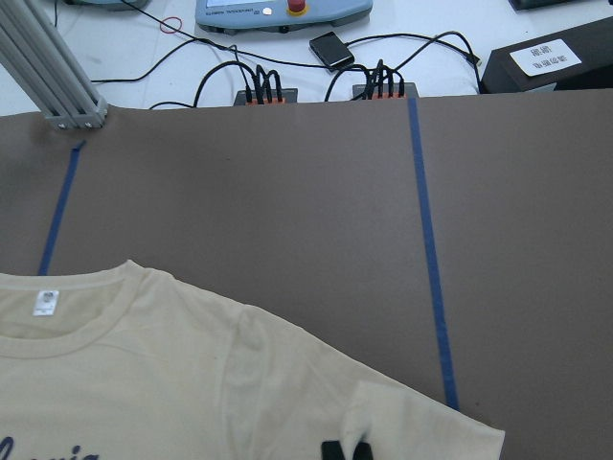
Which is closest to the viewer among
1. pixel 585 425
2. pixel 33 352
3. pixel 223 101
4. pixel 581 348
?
pixel 585 425

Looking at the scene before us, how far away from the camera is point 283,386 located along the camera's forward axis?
41.3 centimetres

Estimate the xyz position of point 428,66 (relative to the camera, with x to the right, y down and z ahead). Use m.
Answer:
(0.201, -0.269, 0.737)

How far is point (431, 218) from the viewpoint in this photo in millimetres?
494

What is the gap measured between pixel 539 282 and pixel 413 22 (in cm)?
54.7

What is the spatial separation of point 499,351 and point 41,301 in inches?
18.59

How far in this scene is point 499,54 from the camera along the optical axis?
654 millimetres

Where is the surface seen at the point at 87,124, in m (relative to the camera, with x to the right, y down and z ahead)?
(-0.287, -0.136, 0.577)

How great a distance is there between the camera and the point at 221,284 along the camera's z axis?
474mm

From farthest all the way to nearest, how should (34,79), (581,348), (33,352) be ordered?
(34,79) → (33,352) → (581,348)

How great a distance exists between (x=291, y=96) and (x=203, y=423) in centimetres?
50.8

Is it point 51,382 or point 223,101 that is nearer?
point 51,382

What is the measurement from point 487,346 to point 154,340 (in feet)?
1.066

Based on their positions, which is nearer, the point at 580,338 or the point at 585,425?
the point at 585,425

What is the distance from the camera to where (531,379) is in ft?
1.317

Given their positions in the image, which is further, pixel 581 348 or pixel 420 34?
pixel 420 34

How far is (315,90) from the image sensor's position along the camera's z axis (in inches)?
28.72

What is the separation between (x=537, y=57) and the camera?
25.10 inches

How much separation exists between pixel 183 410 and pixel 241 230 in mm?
196

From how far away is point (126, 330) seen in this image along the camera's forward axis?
0.453m

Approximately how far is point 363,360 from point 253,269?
0.150 metres

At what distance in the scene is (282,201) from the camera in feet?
1.709

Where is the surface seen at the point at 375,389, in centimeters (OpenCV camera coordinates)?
(6.1, 14.3, 39.4)
